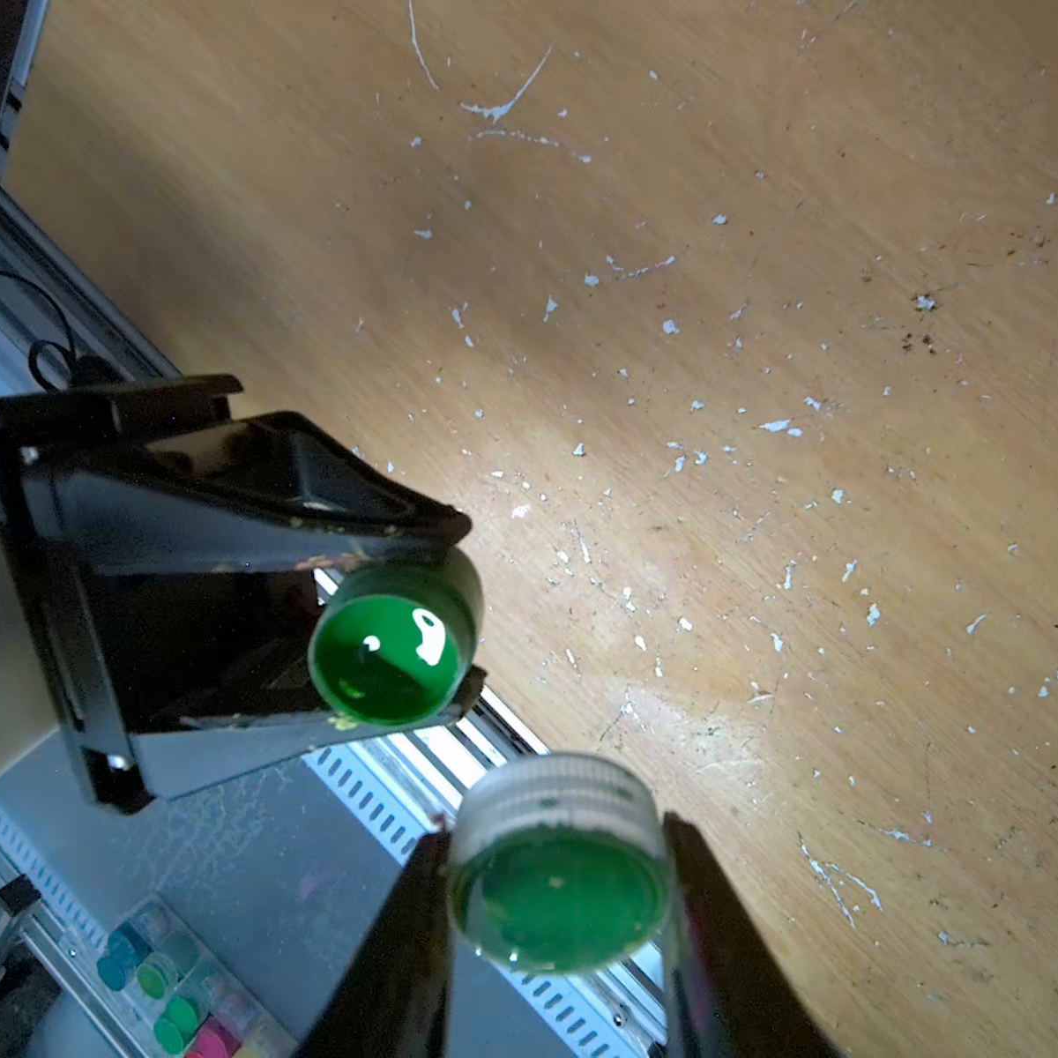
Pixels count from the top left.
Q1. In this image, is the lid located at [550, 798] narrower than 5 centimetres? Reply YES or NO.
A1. YES

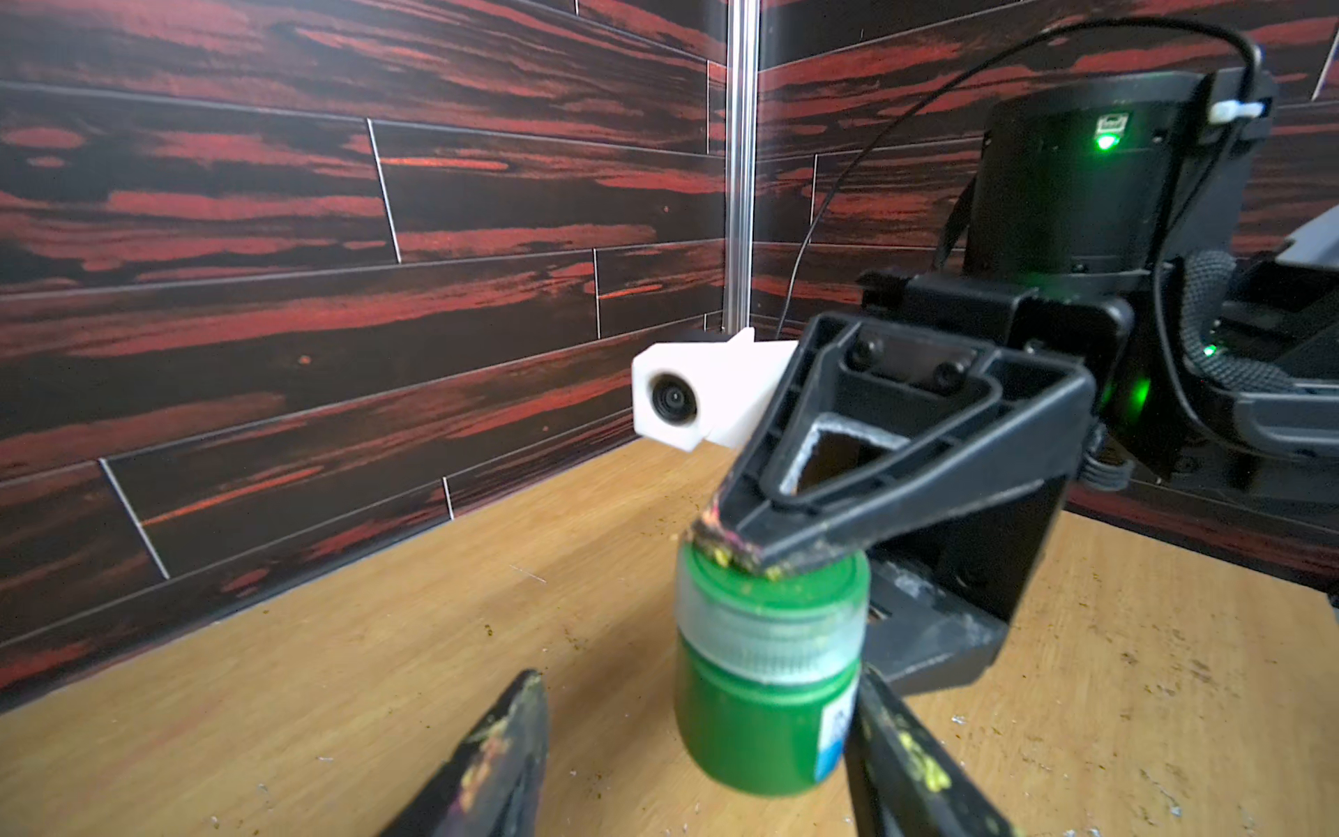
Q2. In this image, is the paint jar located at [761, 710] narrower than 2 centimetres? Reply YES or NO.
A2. NO

